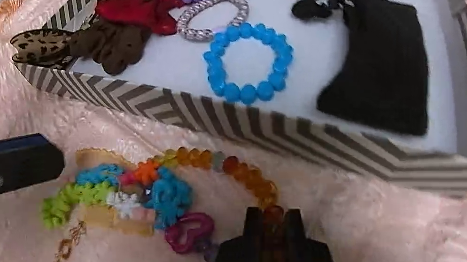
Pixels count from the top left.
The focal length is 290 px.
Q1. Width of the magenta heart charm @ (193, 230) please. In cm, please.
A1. 1.3

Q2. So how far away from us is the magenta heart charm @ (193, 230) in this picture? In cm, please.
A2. 11.7

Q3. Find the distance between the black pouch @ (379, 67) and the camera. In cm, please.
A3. 12.6

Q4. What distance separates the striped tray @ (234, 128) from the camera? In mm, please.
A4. 127

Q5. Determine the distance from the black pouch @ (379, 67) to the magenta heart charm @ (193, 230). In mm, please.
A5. 113

